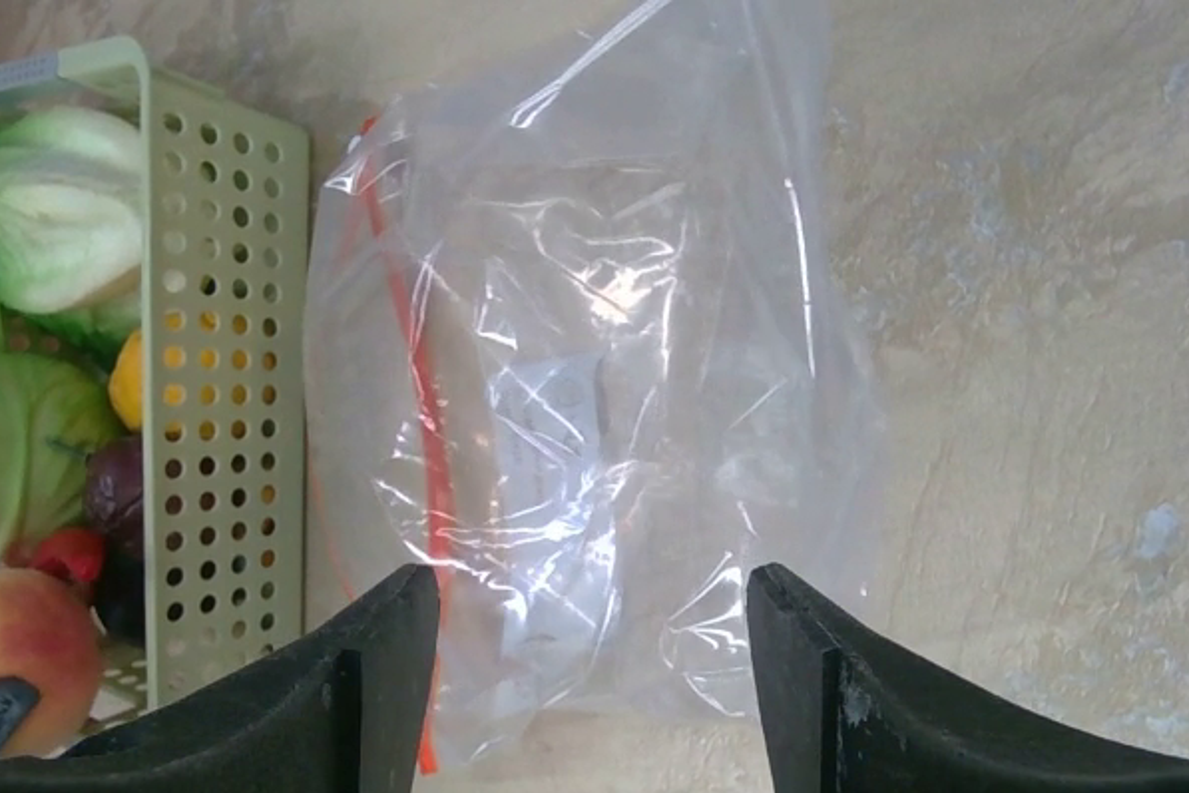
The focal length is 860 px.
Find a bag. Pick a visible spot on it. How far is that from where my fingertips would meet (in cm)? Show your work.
Where the fingertips would meet: at (590, 581), depth ≈ 15.0 cm
Bag: at (592, 413), depth ≈ 32.0 cm
Ahead = object depth − fingertip depth = 32.0 − 15.0 = 17.0 cm
Right of the fingertips ≈ -0.1 cm
Down from the fingertips ≈ -4.4 cm
Distance = √(ahead² + right² + down²) = √(17.0² + (-0.1)² + (-4.4)²) = 17.6 cm
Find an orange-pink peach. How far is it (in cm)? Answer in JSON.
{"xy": [0, 626], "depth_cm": 32.6}
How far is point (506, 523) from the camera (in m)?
0.34
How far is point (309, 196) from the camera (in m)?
0.39
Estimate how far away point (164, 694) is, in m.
0.35
